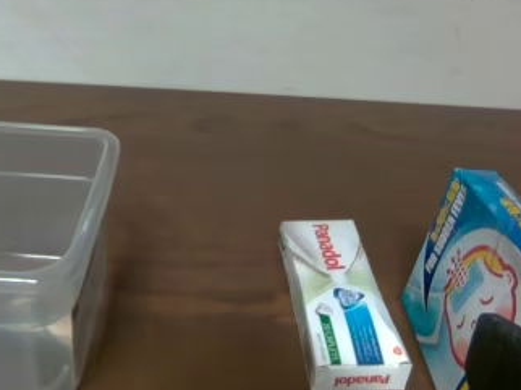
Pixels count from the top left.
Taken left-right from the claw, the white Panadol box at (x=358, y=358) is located 7.7 cm right.
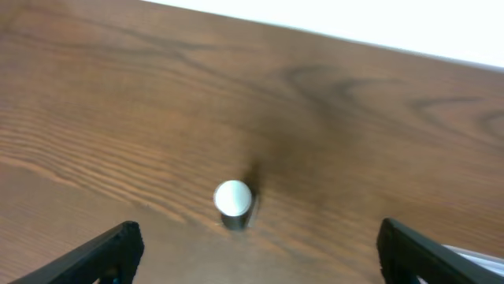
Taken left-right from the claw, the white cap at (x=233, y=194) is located 1.7 cm left.
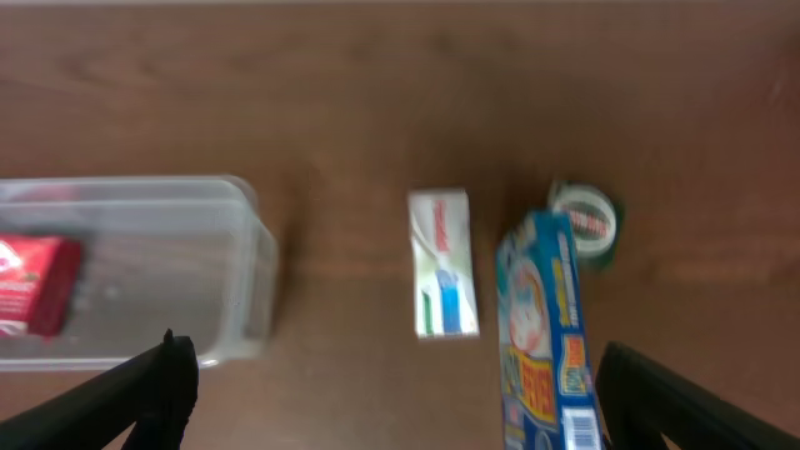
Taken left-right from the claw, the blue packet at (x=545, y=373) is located 9.0 cm right.
